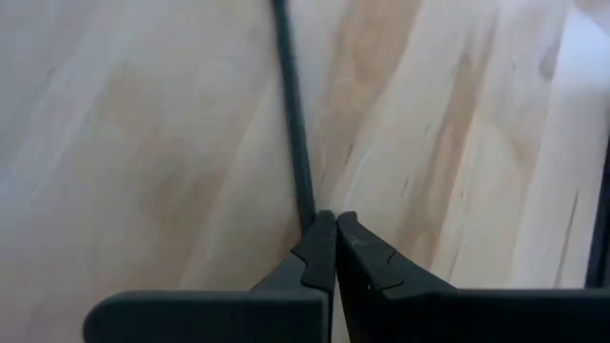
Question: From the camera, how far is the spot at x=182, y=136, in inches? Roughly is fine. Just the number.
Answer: 3

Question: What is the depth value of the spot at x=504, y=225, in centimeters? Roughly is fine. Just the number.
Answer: 11

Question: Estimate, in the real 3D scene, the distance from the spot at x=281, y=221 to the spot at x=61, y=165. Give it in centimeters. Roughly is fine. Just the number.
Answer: 5

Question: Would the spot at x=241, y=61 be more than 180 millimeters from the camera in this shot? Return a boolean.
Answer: False

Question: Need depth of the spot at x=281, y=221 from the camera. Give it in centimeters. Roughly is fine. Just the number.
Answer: 9

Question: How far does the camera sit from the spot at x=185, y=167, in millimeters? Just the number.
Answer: 78

